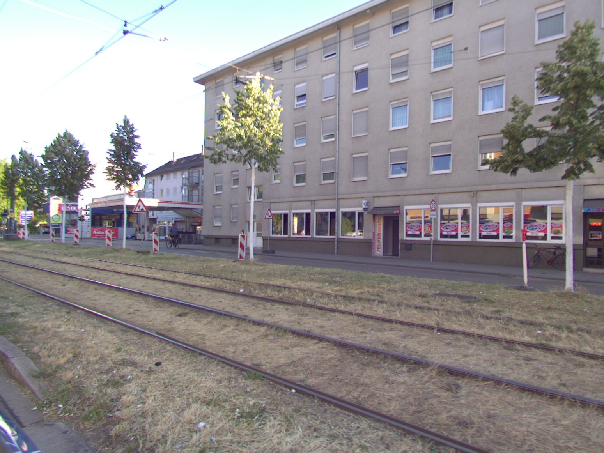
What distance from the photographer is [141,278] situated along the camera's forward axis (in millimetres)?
10889

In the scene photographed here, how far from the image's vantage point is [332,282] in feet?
32.6

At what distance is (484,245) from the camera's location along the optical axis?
18961 mm

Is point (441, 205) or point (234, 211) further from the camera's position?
point (234, 211)

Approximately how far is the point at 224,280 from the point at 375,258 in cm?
1183

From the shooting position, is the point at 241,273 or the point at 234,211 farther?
the point at 234,211

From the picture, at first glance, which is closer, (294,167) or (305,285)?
(305,285)

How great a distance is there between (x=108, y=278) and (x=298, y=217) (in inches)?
859

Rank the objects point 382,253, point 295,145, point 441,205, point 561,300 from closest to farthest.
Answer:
point 561,300, point 441,205, point 382,253, point 295,145

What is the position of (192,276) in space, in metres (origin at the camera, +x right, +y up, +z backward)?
(-3.16, -1.41, -11.29)

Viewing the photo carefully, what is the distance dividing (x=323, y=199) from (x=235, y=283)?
646 inches

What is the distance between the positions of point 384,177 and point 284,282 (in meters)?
14.2

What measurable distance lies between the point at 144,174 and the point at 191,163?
43.0m

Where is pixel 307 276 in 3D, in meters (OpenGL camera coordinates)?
(0.15, -1.37, -10.87)

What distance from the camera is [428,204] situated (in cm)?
2098

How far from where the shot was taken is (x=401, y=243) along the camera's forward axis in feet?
71.9

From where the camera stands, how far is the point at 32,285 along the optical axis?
9029 millimetres

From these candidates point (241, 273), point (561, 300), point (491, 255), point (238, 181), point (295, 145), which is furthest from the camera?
point (238, 181)

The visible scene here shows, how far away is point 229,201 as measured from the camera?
106 feet

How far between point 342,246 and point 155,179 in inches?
2257

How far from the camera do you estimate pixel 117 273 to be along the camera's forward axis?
12.1m

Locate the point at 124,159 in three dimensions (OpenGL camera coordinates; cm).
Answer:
(-1001, 366, -2211)

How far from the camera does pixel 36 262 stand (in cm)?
1562
